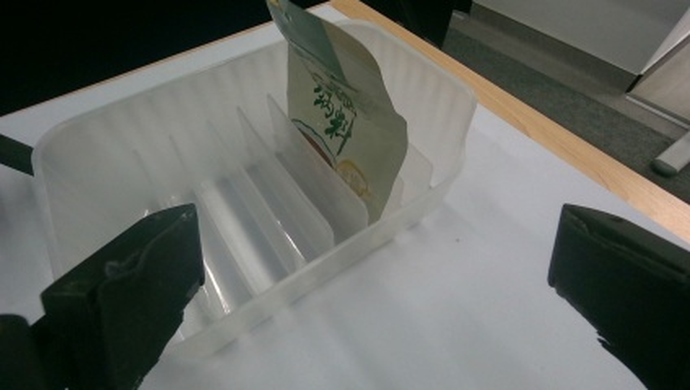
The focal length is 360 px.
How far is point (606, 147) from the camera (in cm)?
121.0
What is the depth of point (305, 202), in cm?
22.5
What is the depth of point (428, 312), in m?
0.23
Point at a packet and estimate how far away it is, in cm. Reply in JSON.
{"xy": [344, 116], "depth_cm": 20.8}
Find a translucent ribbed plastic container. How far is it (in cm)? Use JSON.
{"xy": [191, 142], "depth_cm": 25.5}
